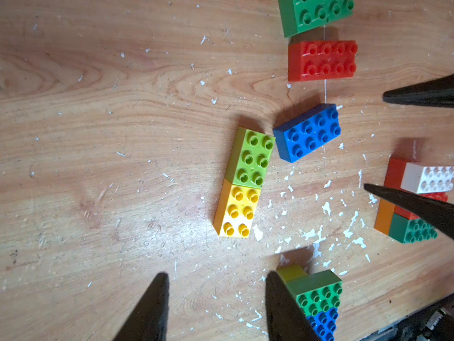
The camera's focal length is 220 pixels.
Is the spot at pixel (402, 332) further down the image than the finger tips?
yes

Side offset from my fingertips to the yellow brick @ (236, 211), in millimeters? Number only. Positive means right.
18

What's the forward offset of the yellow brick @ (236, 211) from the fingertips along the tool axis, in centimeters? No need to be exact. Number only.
10

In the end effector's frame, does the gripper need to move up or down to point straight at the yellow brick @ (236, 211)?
down

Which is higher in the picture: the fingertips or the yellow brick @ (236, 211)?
the yellow brick @ (236, 211)

